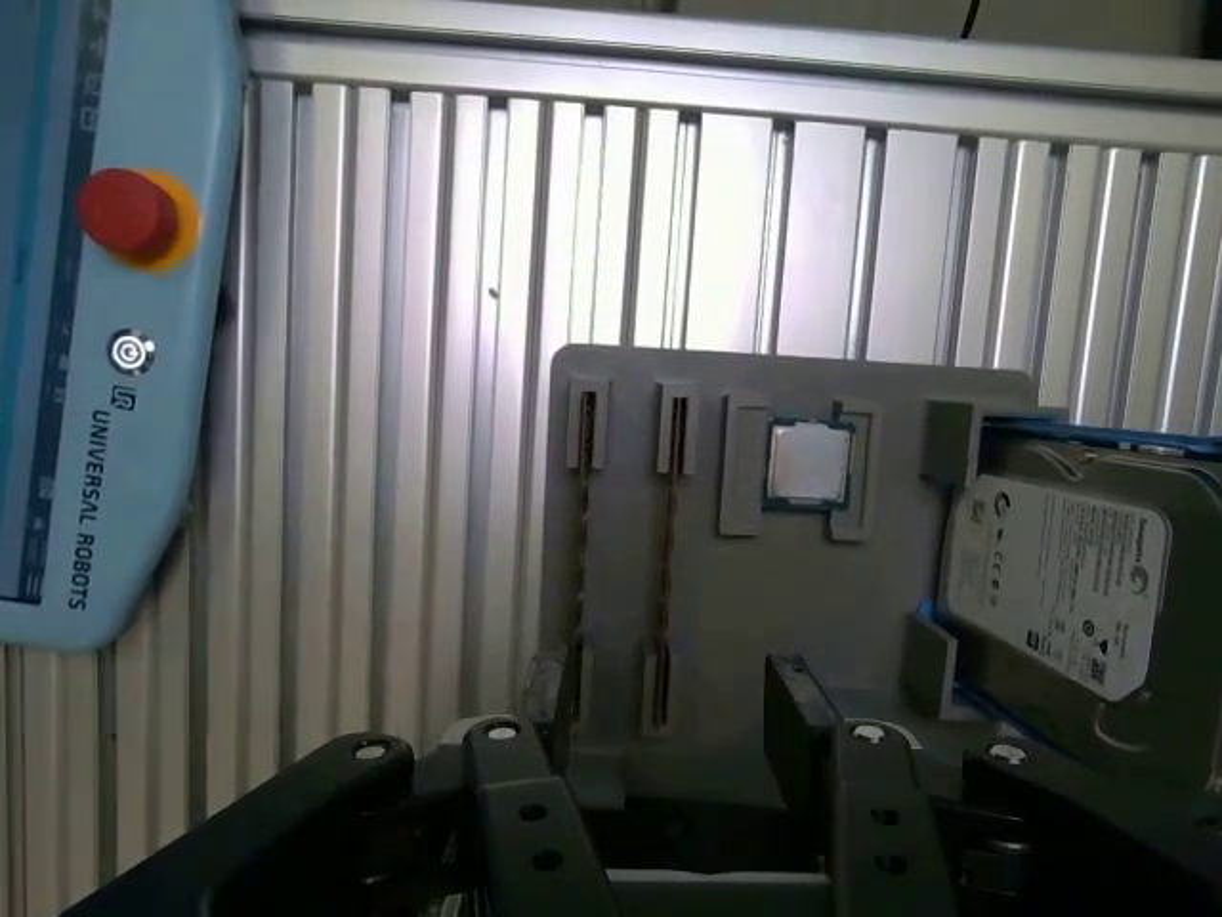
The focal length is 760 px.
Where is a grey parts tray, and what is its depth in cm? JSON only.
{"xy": [663, 530], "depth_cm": 32.1}
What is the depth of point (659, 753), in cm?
33.3
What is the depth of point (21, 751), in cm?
33.3
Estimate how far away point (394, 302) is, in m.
0.316
